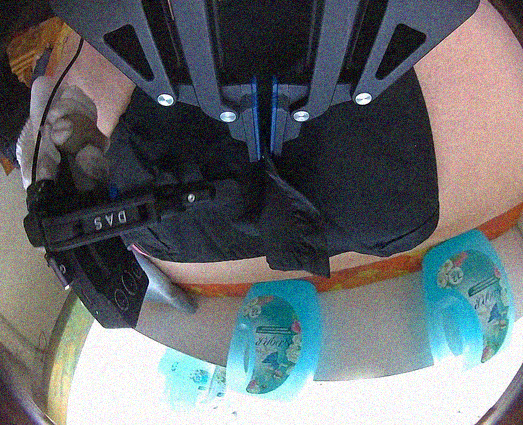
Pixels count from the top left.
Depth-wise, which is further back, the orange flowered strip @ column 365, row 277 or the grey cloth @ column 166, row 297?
the grey cloth

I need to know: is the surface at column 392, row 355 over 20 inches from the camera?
no

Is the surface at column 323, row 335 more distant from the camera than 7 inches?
yes

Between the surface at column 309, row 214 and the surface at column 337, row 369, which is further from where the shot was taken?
the surface at column 337, row 369

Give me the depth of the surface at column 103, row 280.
4.3 inches

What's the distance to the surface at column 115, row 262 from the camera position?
5.1 inches

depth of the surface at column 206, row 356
14.7 inches

